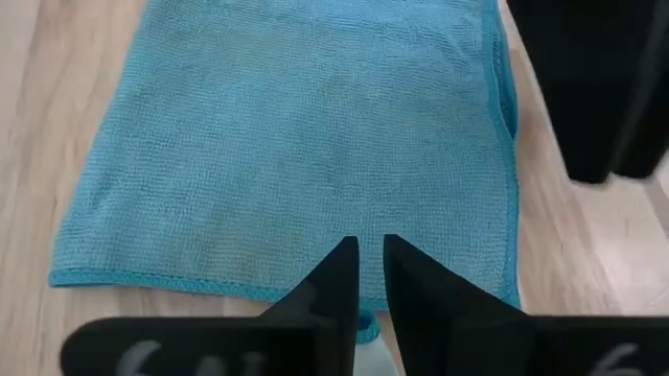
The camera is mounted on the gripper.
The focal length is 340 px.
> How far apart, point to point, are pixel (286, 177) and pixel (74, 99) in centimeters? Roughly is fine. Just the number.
10
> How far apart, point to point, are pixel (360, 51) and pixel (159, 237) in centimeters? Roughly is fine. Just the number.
14
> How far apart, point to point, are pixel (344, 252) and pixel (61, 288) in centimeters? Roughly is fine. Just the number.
11
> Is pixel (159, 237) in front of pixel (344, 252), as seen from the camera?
No
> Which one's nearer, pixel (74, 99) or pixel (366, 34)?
pixel (74, 99)
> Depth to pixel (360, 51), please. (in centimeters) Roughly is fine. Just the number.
19
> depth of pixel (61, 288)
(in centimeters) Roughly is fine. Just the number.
12
